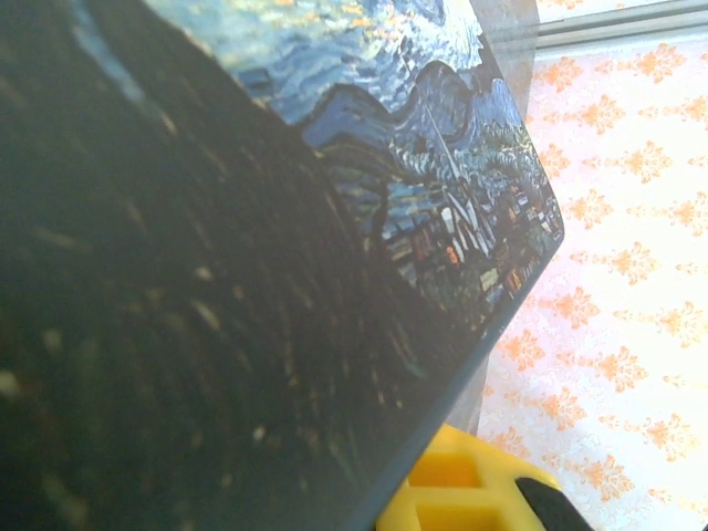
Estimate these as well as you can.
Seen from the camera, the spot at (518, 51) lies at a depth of 54.8 cm.
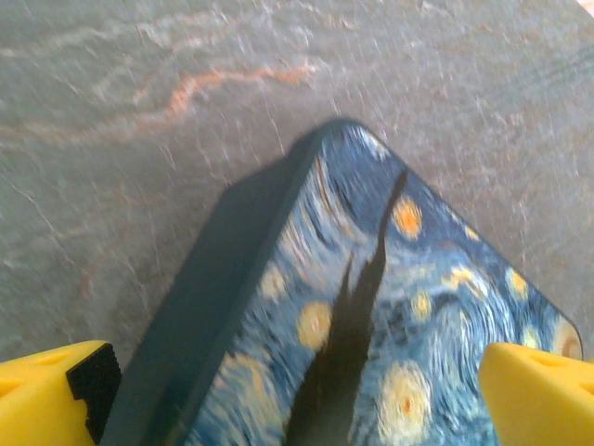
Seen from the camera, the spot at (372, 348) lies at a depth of 9.9 cm.
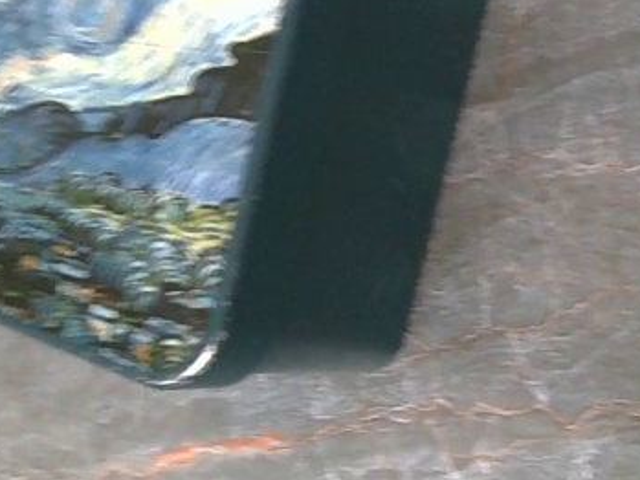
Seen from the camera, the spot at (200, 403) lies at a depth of 21.9 cm.
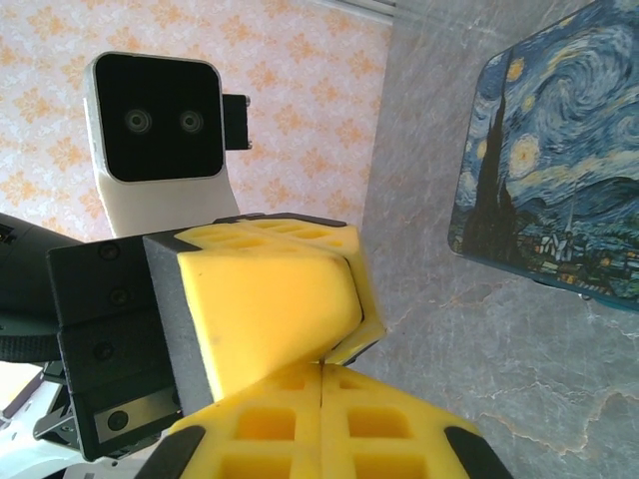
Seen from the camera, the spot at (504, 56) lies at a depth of 23.2 cm.
